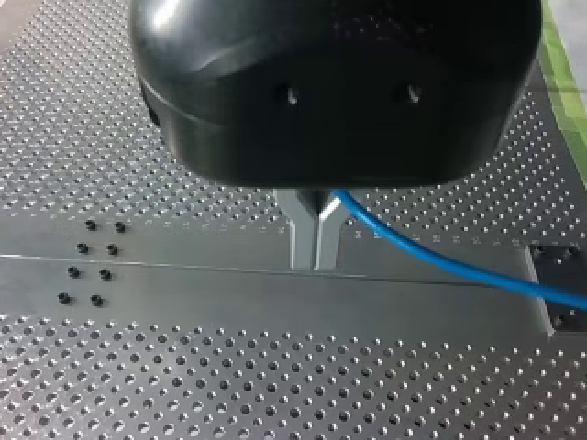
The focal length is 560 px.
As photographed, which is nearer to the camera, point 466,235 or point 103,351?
point 103,351

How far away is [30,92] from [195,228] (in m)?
0.32

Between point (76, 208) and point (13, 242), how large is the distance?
0.231 ft

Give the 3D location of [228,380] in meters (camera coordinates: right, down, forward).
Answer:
(-0.055, 0.135, 0.465)

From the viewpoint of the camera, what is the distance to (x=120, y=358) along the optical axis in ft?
1.55

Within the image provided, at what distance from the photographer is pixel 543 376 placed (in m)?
0.48

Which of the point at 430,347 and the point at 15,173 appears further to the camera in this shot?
the point at 15,173

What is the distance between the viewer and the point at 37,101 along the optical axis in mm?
701

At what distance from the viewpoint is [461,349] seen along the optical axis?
0.49 meters

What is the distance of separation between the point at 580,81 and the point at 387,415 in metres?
0.57

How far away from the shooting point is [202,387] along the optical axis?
0.46m

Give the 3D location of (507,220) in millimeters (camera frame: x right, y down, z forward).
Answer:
(225, 1, 599)

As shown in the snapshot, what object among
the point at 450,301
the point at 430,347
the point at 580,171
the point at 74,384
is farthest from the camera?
the point at 580,171

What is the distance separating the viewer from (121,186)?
2.000ft

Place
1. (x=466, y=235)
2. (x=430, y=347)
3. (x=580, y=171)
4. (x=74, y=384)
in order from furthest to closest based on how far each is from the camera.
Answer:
(x=580, y=171) → (x=466, y=235) → (x=430, y=347) → (x=74, y=384)

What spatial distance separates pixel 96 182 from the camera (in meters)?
0.61

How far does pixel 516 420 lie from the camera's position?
45.4 centimetres

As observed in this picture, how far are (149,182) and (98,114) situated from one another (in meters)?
0.14

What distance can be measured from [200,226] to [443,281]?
9.77 inches

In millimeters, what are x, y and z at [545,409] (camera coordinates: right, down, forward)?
(206, 155, 461)

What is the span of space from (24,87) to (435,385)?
61.6cm

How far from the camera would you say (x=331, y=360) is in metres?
0.48

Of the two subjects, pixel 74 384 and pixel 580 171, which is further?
pixel 580 171
